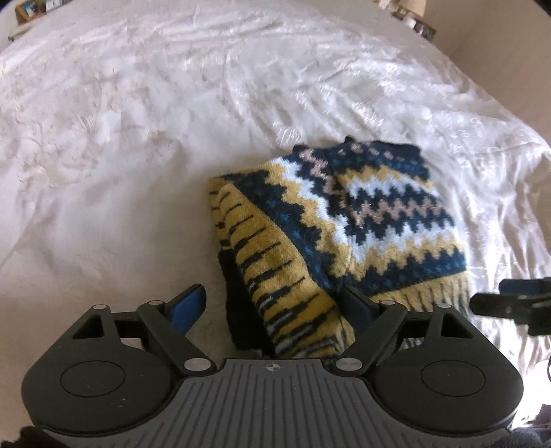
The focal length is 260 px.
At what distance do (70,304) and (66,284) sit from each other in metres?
0.016

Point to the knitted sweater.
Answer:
[362,224]

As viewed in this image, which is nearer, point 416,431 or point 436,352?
point 416,431

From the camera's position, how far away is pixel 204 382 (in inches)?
2.16

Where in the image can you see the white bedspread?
(241,103)

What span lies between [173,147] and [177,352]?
7.08 inches

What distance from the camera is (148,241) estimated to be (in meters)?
0.167

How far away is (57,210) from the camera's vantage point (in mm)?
155

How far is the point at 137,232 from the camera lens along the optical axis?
0.548ft

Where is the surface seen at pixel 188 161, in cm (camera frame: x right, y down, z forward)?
(-6.9, -5.8, 19.6)

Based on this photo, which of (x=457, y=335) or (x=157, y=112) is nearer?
(x=457, y=335)

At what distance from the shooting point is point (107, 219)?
166 mm

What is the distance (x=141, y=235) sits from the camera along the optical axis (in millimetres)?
167

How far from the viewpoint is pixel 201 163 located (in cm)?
19.7

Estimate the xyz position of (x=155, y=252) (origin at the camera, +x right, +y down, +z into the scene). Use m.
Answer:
(-0.082, 0.014, 0.165)

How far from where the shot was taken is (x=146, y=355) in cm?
6.2

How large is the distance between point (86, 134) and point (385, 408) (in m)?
0.286

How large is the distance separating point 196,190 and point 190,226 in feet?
0.098
